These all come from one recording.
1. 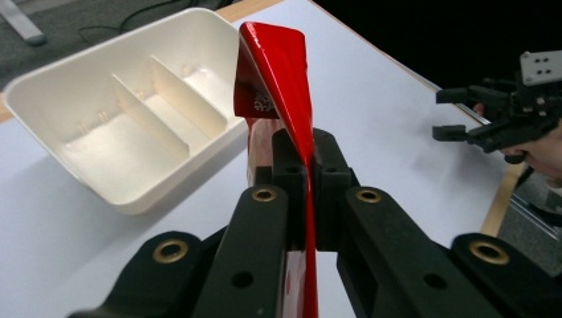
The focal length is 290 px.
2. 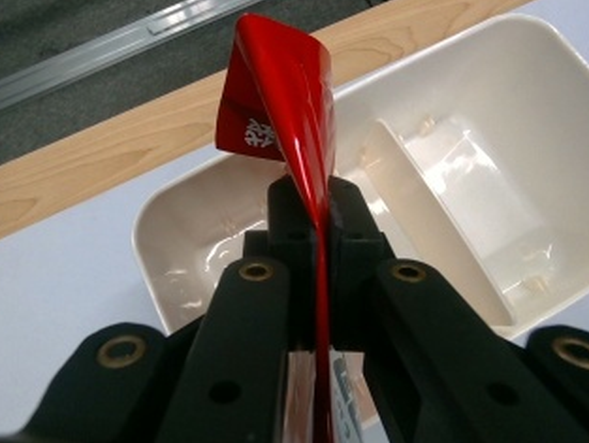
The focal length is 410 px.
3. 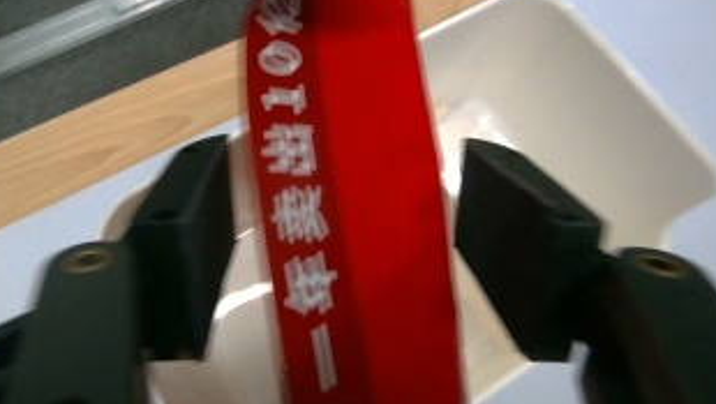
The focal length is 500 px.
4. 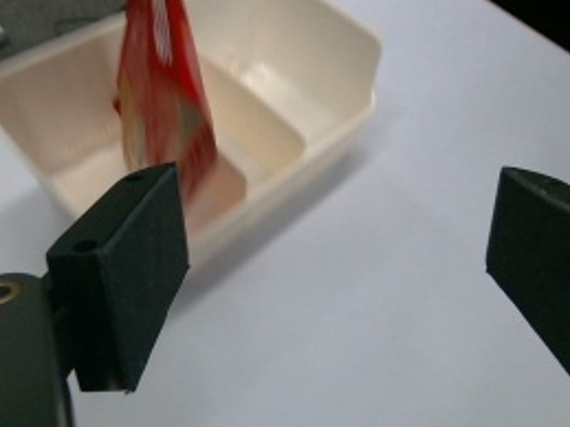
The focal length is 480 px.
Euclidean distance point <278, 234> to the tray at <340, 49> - 14.8 cm
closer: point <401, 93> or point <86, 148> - point <86, 148>
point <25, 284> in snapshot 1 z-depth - 25.1 cm
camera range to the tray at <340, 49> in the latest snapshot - 36.2 cm
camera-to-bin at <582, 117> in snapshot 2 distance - 21.6 cm
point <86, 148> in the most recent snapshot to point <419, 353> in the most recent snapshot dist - 27.4 cm
